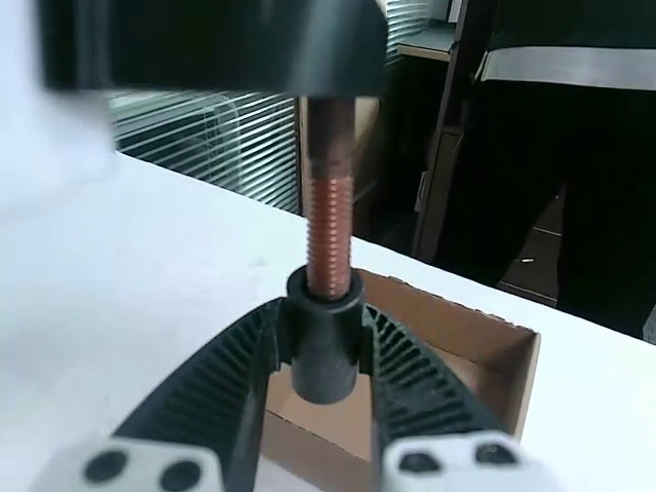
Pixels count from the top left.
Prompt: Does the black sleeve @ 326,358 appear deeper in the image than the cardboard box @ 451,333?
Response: no

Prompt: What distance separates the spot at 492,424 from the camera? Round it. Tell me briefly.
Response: 8 cm from the camera.

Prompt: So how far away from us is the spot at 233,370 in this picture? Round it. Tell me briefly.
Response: Maybe 10 cm.

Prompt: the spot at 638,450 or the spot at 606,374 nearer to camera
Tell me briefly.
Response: the spot at 638,450

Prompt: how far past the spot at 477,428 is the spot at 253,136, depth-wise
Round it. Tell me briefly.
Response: That's about 108 cm.

